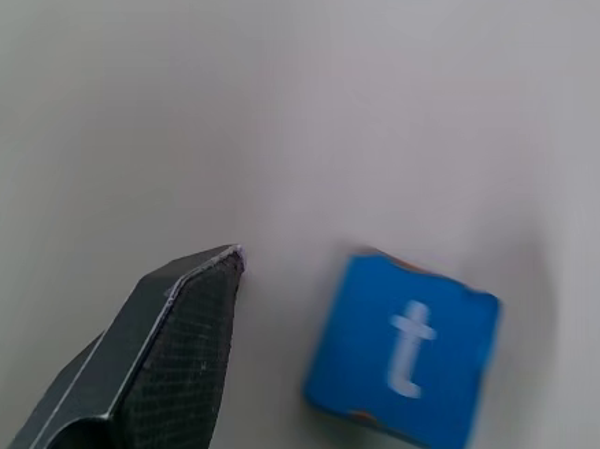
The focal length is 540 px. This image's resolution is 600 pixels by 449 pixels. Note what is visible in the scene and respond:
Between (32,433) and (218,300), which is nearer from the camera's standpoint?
(32,433)

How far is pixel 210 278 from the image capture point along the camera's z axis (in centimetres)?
8.5

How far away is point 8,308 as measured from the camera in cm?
8.9

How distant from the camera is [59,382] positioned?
6.3 centimetres

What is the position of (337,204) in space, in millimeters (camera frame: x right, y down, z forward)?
(8, -4, 108)

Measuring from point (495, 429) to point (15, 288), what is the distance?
0.09m

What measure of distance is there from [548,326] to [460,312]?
0.074ft

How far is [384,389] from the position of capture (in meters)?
0.09

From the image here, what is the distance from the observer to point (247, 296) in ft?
0.32

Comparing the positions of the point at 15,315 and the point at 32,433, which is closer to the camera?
the point at 32,433

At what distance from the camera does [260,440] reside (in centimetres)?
8.9

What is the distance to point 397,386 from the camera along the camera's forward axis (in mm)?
91

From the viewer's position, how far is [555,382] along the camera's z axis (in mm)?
101

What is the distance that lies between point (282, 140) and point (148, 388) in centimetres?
6.1

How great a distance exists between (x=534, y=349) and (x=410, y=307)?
0.094 ft

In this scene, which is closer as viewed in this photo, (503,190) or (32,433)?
(32,433)

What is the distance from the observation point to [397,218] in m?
0.11

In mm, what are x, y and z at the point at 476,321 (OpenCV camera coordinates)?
(32, 18, 97)

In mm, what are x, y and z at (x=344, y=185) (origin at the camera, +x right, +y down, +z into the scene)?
(9, -8, 110)

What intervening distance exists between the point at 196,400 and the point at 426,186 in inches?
2.52

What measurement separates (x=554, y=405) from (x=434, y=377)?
2.7 centimetres
